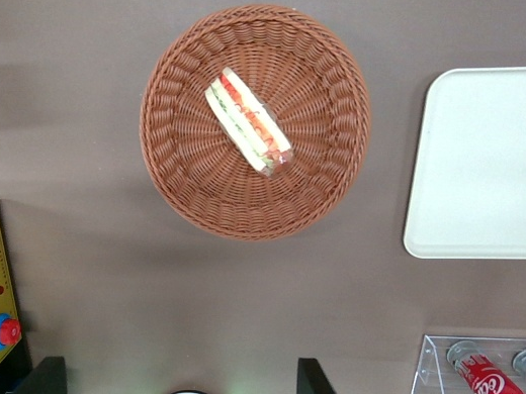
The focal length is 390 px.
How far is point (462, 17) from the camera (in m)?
0.486
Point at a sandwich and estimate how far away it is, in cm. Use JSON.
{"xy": [249, 122], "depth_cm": 45.6}
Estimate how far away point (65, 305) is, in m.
0.683
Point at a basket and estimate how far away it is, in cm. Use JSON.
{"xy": [192, 172], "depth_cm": 57.0}
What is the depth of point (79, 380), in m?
0.742
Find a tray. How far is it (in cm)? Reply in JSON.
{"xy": [474, 162], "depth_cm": 54.6}
